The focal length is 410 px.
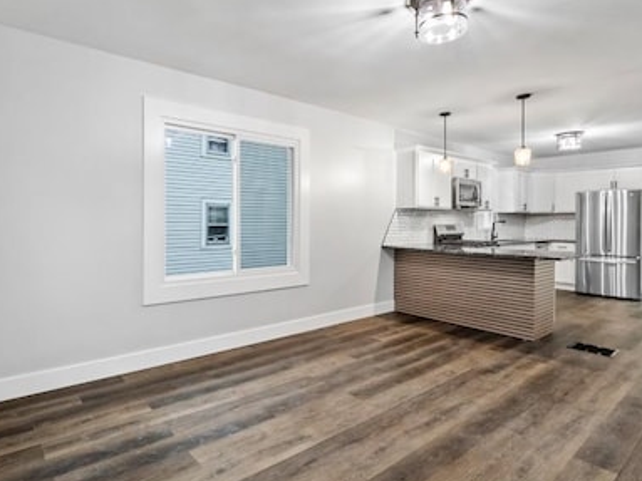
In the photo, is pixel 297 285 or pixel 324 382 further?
pixel 297 285

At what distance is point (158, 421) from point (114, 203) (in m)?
1.60

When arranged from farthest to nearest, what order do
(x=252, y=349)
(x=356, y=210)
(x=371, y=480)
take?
(x=356, y=210), (x=252, y=349), (x=371, y=480)

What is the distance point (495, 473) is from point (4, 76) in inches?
145

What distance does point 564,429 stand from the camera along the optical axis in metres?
2.64

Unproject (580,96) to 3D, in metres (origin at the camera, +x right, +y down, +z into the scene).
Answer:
(2.57, -1.48, 4.40)

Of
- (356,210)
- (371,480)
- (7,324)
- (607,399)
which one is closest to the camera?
(371,480)

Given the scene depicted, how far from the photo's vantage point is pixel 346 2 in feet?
7.77

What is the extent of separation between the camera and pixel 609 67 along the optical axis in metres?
3.60

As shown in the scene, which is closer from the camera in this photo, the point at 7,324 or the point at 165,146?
the point at 7,324

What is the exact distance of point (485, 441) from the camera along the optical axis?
8.04 ft

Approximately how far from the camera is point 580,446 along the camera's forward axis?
8.10 ft

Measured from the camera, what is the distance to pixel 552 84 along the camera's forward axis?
4004 mm

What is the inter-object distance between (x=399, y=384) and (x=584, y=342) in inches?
94.5

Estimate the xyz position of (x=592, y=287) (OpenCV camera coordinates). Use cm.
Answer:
(434, 73, 734)

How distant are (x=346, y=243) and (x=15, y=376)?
343 cm

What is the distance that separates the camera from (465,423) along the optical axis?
2656 millimetres

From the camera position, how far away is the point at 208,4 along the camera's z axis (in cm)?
229

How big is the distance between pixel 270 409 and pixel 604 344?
11.7ft

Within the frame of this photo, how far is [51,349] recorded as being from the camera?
106 inches

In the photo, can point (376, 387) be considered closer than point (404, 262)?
Yes

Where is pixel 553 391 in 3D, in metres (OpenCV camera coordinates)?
(1.62, 1.06, 3.21)

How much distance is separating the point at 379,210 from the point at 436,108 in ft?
4.52
